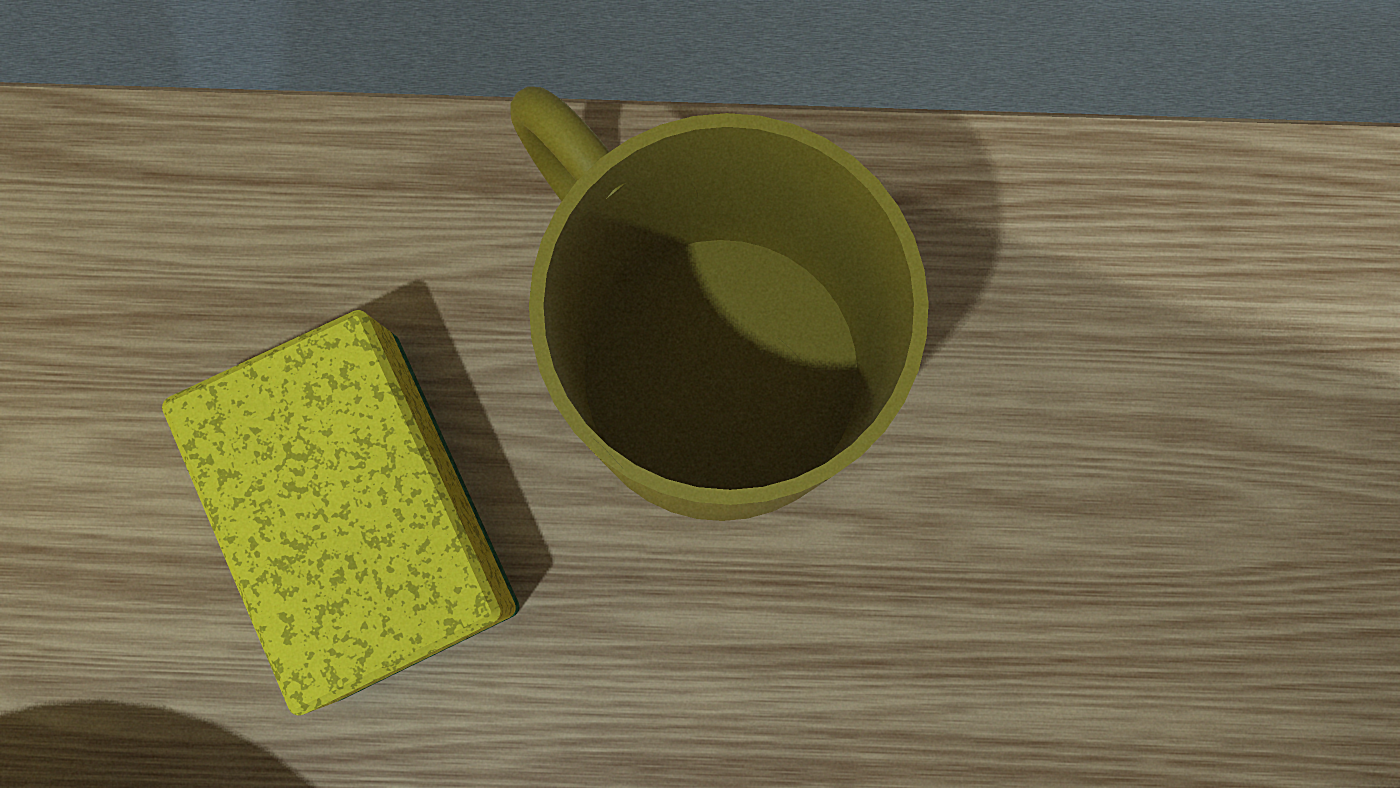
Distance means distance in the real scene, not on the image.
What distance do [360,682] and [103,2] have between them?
922 millimetres

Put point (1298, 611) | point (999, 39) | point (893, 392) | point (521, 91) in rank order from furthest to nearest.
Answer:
point (999, 39) > point (1298, 611) > point (521, 91) > point (893, 392)

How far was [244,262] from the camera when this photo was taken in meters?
0.340

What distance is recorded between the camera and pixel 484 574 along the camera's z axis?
29.5cm

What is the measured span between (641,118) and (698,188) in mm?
67

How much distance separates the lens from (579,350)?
0.315 meters

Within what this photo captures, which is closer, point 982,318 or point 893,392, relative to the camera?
point 893,392

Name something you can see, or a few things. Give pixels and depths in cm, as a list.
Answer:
- sponge [339, 510]: 29.6 cm

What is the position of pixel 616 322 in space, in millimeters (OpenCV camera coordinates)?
(-23, -20, 334)

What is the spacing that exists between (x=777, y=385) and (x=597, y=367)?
0.166ft

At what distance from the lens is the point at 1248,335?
33.7 cm

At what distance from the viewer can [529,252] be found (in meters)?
0.341

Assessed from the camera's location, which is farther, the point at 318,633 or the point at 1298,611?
the point at 1298,611

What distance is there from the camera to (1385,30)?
3.286 ft

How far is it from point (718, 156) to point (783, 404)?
0.284 ft

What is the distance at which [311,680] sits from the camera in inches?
11.41

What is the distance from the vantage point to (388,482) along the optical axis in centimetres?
29.7

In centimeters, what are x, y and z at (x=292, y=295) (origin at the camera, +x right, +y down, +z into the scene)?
(-11.6, -2.8, 33.9)
